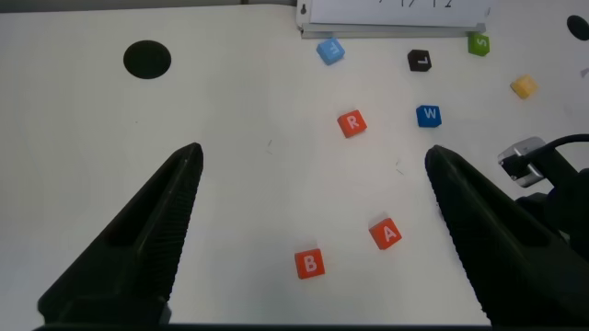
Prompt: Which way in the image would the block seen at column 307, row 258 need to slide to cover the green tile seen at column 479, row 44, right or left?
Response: Right.

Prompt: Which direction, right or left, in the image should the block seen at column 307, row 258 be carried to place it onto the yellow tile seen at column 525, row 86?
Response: Right.

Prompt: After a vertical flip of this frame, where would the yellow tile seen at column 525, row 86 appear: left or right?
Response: Right.

